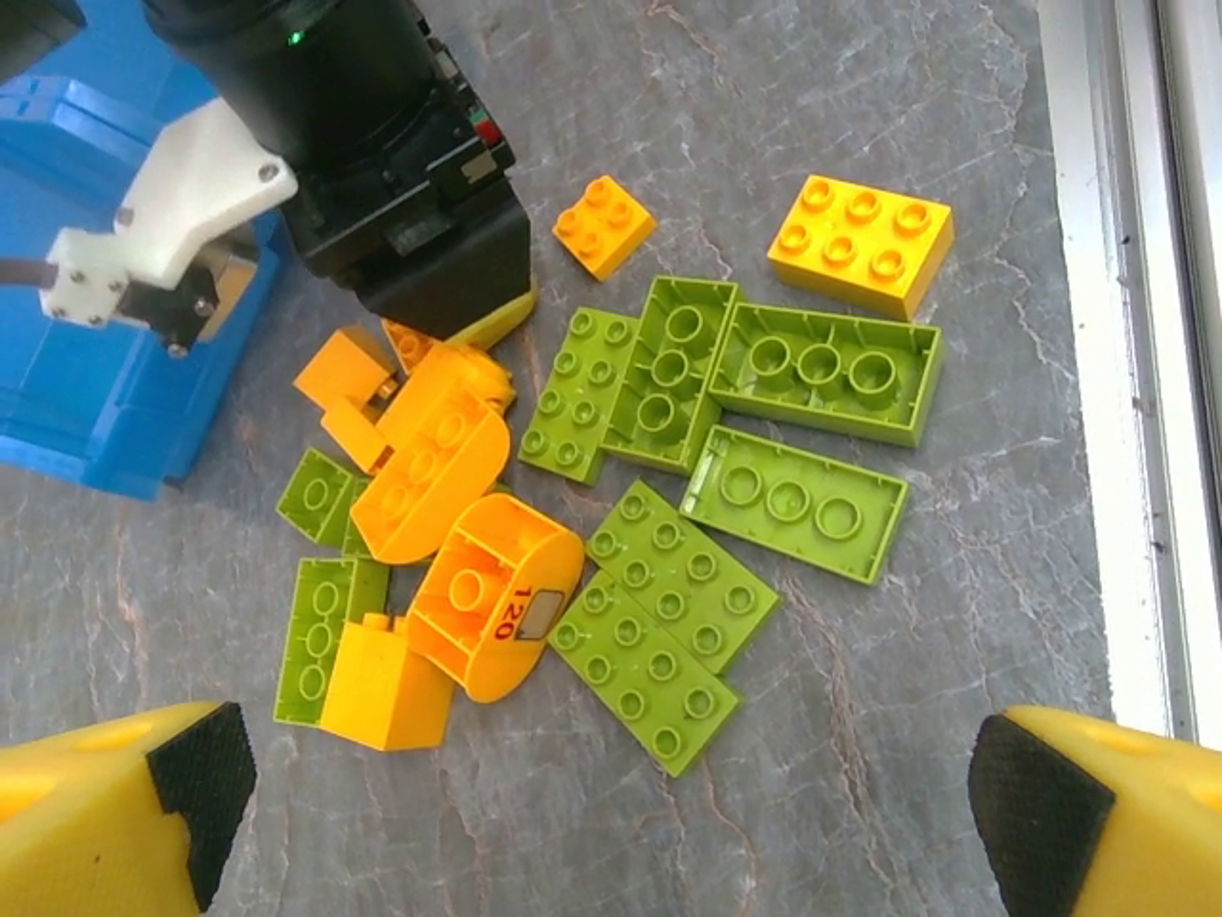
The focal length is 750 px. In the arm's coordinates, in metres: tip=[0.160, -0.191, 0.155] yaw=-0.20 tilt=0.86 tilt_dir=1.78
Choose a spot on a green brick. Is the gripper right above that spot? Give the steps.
Green brick: pixel (821, 511)
Going straight down, the gripper lands at: (832, 716)
Offset right in the image ≈ 0.004 m
Offset up in the image ≈ 0.059 m
Image right, in the arm's axes = (cos(yaw), sin(yaw)) = (cos(-0.20), sin(-0.20)) = (0.980, -0.199)
Image up, in the arm's axes = (-sin(yaw), cos(yaw)) = (0.199, 0.980)
Move = offset right × image right + offset up × image up = 0.004 × (0.980, -0.199) + 0.059 × (0.199, 0.980) = (0.016, 0.057) m
Goal = tip + move = (0.160, -0.191) + (0.016, 0.057) = (0.176, -0.134) m
Distance to move = √(0.016² + 0.057²) = 0.059 m
Lined up (within 0.02 m)? 0.059 ≥ 0.02, so no
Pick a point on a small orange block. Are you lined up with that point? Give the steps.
Small orange block: pixel (388, 696)
Going straight down, the gripper lands at: (832, 716)
Offset right in the image ≈ -0.142 m
Offset up in the image ≈ 0.008 m
Image right, in the arm's axes = (cos(yaw), sin(yaw)) = (cos(-0.20), sin(-0.20)) = (0.980, -0.199)
Image up, in the arm's axes = (-sin(yaw), cos(yaw)) = (0.199, 0.980)
Move = offset right × image right + offset up × image up = -0.142 × (0.980, -0.199) + 0.008 × (0.199, 0.980) = (-0.138, 0.036) m
Goal = tip + move = (0.160, -0.191) + (-0.138, 0.036) = (0.022, -0.155) m
Distance to move = √((-0.138)² + 0.036²) = 0.143 m
Lined up (within 0.02 m)? 0.143 ≥ 0.02, so no
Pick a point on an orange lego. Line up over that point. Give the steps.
Orange lego: pixel (863, 247)
Going straight down, the gripper lands at: (832, 716)
Offset right in the image ≈ 0.028 m
Offset up in the image ≈ 0.139 m
Image right, in the arm's axes = (cos(yaw), sin(yaw)) = (cos(-0.20), sin(-0.20)) = (0.980, -0.199)
Image up, in the arm's axes = (-sin(yaw), cos(yaw)) = (0.199, 0.980)
Move = offset right × image right + offset up × image up = 0.028 × (0.980, -0.199) + 0.139 × (0.199, 0.980) = (0.055, 0.131) m
Goal = tip + move = (0.160, -0.191) + (0.055, 0.131) = (0.215, -0.060) m
Distance to move = √(0.055² + 0.131²) = 0.142 m
Lined up already (within 0.02 m)? 0.142 ≥ 0.02, so no
